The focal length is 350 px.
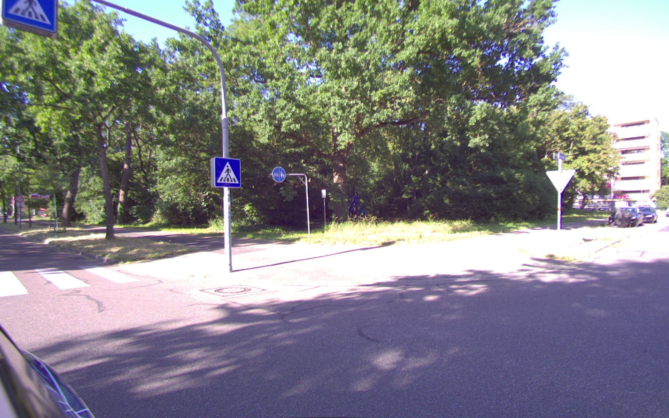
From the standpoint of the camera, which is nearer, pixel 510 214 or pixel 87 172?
pixel 510 214

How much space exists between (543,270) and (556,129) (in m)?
35.5

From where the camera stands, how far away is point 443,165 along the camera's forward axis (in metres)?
32.1

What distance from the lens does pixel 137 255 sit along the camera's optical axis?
1209 centimetres

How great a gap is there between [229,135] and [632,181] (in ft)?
291

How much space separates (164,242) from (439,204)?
19718 millimetres

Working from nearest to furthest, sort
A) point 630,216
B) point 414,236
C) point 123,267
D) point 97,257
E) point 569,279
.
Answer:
point 569,279
point 123,267
point 97,257
point 414,236
point 630,216

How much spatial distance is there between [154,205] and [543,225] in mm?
33619

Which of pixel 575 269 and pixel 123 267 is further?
pixel 123 267

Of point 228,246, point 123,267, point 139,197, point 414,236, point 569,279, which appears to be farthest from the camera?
point 139,197

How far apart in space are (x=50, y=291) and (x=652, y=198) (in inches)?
3446

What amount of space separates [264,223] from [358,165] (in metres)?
7.49

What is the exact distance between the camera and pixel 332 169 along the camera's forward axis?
24361mm

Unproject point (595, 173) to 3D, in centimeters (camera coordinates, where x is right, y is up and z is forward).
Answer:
(2834, 356, 3700)

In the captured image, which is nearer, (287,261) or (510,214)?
(287,261)

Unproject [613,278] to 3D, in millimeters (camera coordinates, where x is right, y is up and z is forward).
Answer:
(6316, -1516, 7723)

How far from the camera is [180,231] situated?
80.1 feet

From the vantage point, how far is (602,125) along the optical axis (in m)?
36.5

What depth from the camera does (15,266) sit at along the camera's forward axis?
10433 millimetres

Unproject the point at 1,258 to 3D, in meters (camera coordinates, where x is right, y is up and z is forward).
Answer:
(-11.93, -1.79, 12.66)

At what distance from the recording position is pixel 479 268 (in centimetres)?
918

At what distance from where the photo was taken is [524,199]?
26.2m

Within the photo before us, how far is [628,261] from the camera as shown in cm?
997
